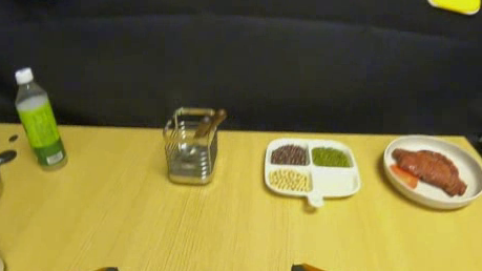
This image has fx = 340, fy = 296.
the metal utensil holder at <191, 151> aperture needed = 0.087 meters
